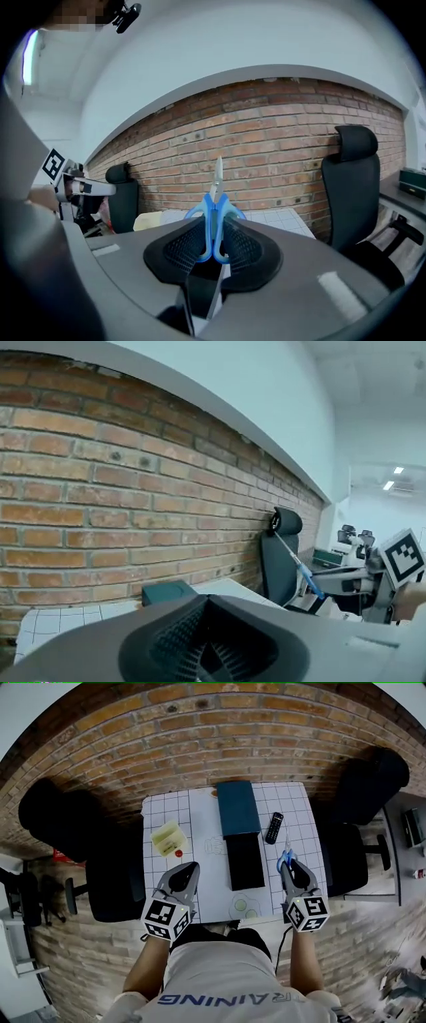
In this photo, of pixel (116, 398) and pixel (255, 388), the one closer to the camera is pixel (116, 398).
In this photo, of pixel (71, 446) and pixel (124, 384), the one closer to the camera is pixel (71, 446).
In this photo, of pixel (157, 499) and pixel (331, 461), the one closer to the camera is pixel (157, 499).
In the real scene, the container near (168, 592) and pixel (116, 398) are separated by 59.2 centimeters, point to point.
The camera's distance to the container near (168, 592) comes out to 42.9 centimeters.
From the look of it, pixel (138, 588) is 45.6 centimeters from the camera.
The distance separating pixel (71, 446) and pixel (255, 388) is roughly 65.7 centimeters.
